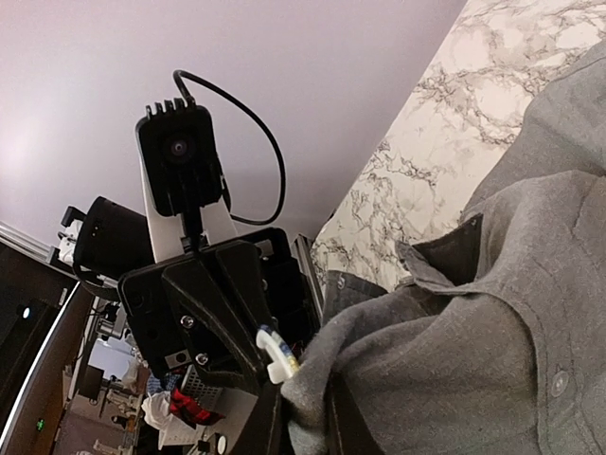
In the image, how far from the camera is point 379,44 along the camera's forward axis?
0.507 meters

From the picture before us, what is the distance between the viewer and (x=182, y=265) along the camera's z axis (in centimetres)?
14.8

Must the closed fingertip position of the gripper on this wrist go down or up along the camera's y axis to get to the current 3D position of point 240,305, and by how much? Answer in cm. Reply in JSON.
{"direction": "up", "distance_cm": 2.0}

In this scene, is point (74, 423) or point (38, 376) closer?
point (74, 423)

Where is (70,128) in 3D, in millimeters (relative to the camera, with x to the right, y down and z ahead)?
(-425, -182, 498)

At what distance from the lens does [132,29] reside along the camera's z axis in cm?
43.9

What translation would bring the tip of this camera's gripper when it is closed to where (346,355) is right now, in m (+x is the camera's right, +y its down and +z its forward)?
(0.014, -0.012, 0.000)

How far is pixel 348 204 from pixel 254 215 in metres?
0.193

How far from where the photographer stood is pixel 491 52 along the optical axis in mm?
325

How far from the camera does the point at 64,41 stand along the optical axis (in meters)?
0.420

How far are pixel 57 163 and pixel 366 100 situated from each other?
0.613 meters

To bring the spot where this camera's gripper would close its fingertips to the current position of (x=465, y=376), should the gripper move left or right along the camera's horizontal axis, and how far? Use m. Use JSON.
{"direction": "right", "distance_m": 0.056}

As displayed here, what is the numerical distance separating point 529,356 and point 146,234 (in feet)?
0.786

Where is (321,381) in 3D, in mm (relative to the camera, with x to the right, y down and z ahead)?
(7, 41, 79)

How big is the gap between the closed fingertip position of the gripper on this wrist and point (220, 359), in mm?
67

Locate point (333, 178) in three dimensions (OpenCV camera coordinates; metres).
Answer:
(0.073, -0.088, 0.614)

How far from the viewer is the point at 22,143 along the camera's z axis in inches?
19.23

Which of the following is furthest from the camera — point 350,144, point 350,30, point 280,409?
point 350,144

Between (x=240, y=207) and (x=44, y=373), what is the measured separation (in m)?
4.303

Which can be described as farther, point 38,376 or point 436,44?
point 38,376

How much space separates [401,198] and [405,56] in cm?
30.3

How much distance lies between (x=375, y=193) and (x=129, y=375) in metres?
3.371

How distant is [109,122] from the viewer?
0.509 meters

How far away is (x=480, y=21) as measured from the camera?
362 mm

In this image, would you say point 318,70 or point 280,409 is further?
point 318,70

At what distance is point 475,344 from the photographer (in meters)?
0.093

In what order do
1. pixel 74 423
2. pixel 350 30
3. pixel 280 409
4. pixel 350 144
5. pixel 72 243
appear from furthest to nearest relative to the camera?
1. pixel 74 423
2. pixel 350 144
3. pixel 350 30
4. pixel 72 243
5. pixel 280 409
